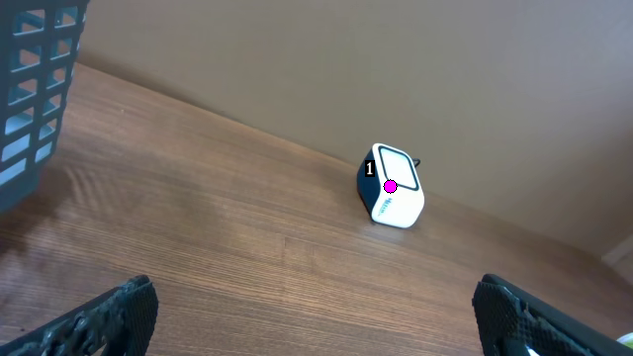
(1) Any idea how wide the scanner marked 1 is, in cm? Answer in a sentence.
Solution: The real-world width of the scanner marked 1 is close to 10.5 cm.
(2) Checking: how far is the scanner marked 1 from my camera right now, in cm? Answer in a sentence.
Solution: The distance between the lens and the scanner marked 1 is 50.0 cm.
